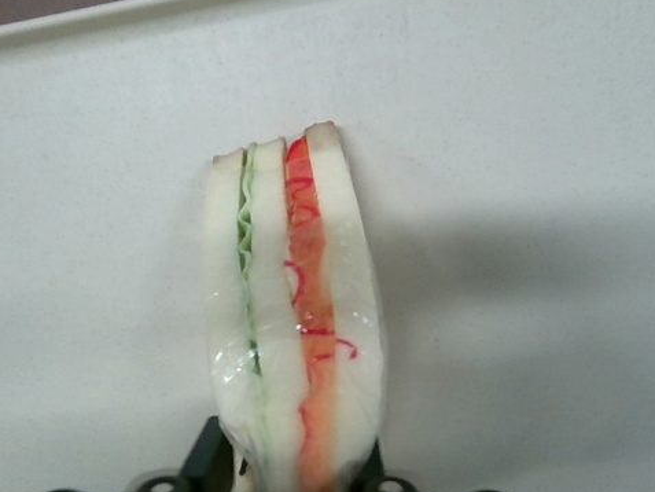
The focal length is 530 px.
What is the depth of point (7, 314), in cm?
21.4
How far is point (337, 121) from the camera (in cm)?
19.3
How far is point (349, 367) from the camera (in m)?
0.134
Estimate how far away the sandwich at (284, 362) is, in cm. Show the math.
Actual size ≈ 4.4 cm
Opposite edges: (212, 368), (384, 354)
Size in pixels = √((384 - 212)² + (368 - 354)²) = 173 px
Depth = focal length · actual size / size in pixels = 530 · 4.4 / 173 = 13.5 cm
